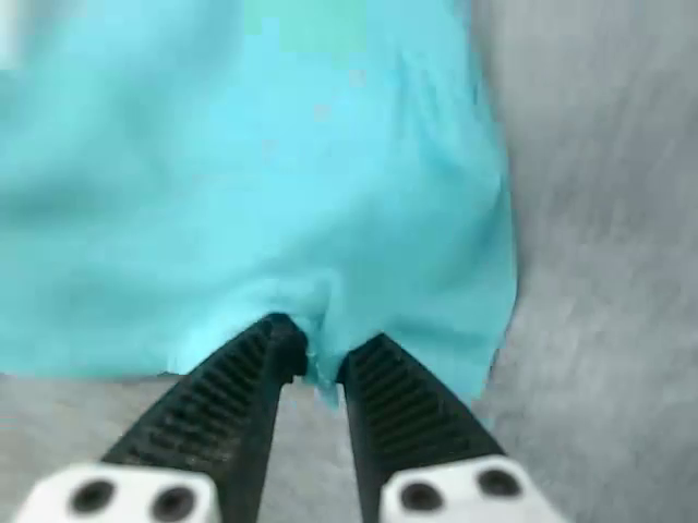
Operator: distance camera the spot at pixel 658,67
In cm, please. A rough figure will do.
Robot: Close to 16 centimeters.
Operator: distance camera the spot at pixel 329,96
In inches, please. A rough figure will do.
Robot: Roughly 6 inches from the viewpoint.
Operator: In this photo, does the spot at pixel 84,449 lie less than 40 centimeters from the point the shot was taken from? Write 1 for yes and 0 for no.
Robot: 1
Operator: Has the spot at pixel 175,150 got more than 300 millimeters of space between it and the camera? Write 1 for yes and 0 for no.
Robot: 0
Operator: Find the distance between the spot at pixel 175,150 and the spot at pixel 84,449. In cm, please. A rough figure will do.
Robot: I get 15 centimeters.
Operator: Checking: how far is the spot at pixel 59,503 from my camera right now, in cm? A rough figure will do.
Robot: I'd estimate 7 centimeters.
